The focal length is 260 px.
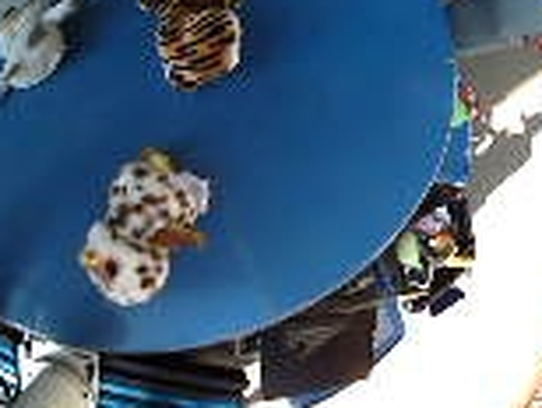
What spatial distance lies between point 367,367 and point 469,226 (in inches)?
34.44

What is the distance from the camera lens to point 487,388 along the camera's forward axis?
1.806 meters

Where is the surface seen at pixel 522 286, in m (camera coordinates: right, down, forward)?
(2.867, 0.833, 2.071)

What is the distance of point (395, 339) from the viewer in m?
0.751

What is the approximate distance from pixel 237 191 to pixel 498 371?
350.1 cm

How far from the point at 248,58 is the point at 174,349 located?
0.392 m

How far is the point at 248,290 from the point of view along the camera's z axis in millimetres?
335

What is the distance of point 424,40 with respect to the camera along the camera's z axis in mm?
449

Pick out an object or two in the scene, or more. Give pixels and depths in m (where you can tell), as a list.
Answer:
- spotted toy (142,226): 0.238 m
- tiger-striped toy (195,15)
- pale floor (452,395): 1.661 m

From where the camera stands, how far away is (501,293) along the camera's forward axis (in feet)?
6.335

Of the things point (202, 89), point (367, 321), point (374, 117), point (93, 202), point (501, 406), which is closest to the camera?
point (93, 202)

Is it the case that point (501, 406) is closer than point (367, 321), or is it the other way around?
point (367, 321)

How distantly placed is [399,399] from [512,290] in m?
1.832

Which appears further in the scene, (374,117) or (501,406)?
(501,406)

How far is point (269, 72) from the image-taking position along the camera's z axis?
36.0cm

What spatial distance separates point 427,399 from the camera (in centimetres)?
157.7

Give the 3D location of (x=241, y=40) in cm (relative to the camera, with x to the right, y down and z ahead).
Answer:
(-5.0, -22.7, 35.3)

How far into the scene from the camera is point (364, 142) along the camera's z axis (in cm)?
39.4
